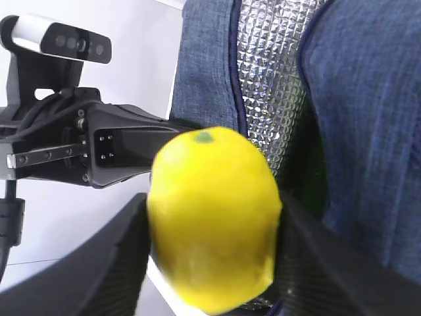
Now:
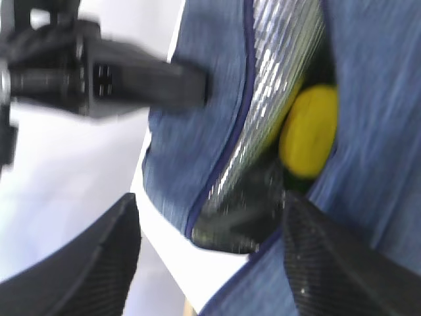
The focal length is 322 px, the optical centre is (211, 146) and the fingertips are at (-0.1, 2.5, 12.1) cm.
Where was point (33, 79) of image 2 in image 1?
[38, 153]
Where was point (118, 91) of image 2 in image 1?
[119, 155]
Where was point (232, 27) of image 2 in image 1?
[221, 87]
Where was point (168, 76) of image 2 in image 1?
[166, 135]
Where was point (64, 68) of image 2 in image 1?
[67, 139]
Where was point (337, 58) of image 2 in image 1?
[319, 117]
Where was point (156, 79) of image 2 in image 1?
[154, 139]
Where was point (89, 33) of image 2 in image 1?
[89, 100]
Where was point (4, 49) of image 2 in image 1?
[9, 127]
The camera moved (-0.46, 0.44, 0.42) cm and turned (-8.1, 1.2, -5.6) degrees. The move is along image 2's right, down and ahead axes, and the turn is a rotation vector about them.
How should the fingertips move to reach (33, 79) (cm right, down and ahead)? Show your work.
In image 1: (38, 153)
Lens distortion: small
Corrected for the turn = (38, 153) rotated by (8.1, -1.2, 5.6) degrees = (30, 89)
Disparity in y = 89 − 79 = 10 px
Pixels from centre = 89 − 146 = -57 px
Depth = (focal length × move down − pixels from centre × move ahead) / disparity = (322 × 0.44 − (-57) × 0.42) / 10 = (141.68 − (-23.94)) / 10 = 165.62 / 10 = 16.6 cm
Right of the camera = (x − centre x) × depth / focal length = (33 − 211) × 16.6 / 322 = -9.2 cm
Down from the camera = (y − centre y) × depth / focal length = (79 − 146) × 16.6 / 322 = -3.5 cm
From the fingertips = (right, down, depth) − fingertips = (-9.2, -3.5, 16.6) − (-0.1, 2.5, 12.1) = (-9.1, -6.0, 4.5) cm
Between the fingers? no
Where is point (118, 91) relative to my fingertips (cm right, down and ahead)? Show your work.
In image 1: (119, 155)
Lens distortion: small
Corrected for the turn = (119, 155) rotated by (8.1, -1.2, 5.6) degrees = (113, 100)
Disparity in y = 100 − 91 = 9 px, too small to triangulate
Estimated depth ≈ 19.2 cm
Right of the camera = (x − centre x) × depth / focal length = (118 − 211) × 19.2 / 322 = -5.5 cm
Down from the camera = (y − centre y) × depth / focal length = (91 − 146) × 19.2 / 322 = -3.3 cm
From the fingertips = (right, down, depth) − fingertips = (-5.5, -3.3, 19.2) − (-0.1, 2.5, 12.1) = (-5.4, -5.8, 7.1) cm
Between the fingers? no
